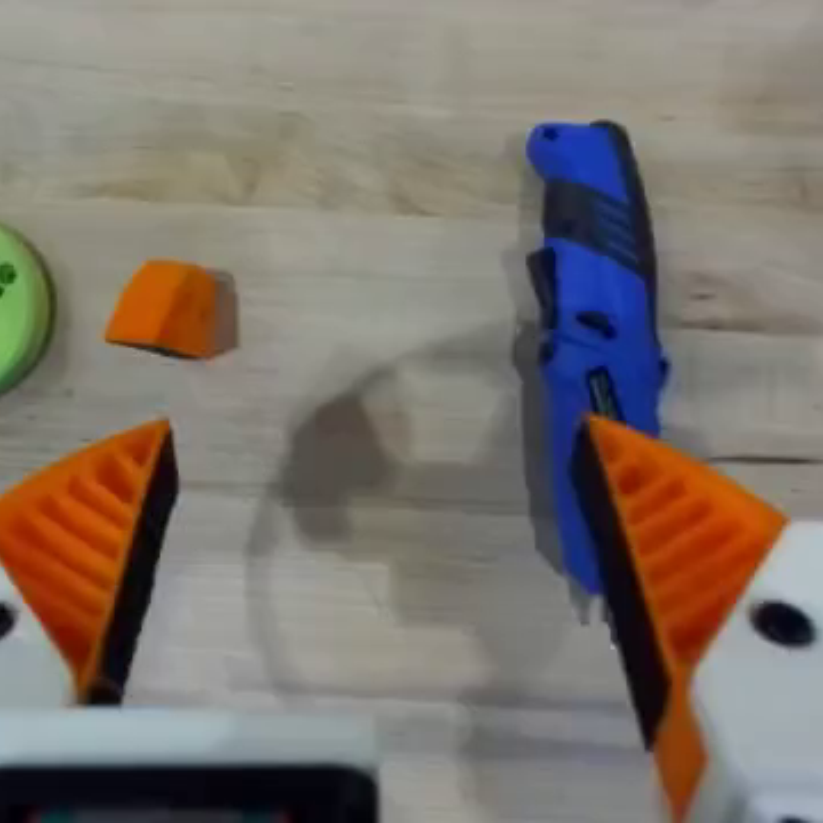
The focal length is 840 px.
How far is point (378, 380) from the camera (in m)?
0.40
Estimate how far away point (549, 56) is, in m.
0.39
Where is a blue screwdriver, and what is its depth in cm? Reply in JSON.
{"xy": [600, 273], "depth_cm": 35.4}
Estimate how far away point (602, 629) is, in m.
0.39
